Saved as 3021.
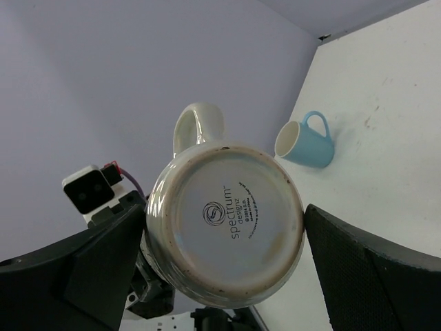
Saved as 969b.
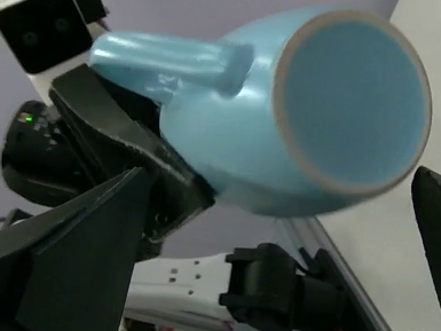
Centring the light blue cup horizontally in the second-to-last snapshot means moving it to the left.
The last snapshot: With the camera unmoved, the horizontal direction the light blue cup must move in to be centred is left.
